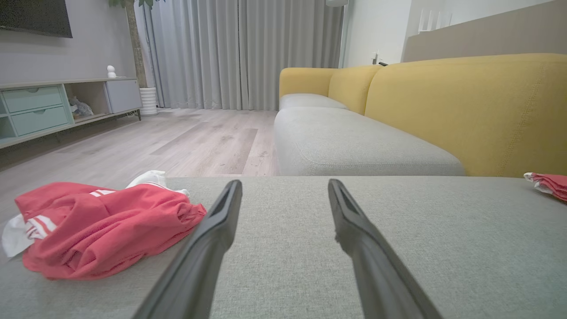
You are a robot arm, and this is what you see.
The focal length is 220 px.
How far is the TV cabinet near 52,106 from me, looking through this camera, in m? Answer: About 1.52 m
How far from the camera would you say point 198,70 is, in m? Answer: About 3.37 m
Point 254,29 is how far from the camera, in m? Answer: About 3.18 m
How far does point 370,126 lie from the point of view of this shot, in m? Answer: About 1.00 m
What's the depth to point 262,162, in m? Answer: About 1.50 m
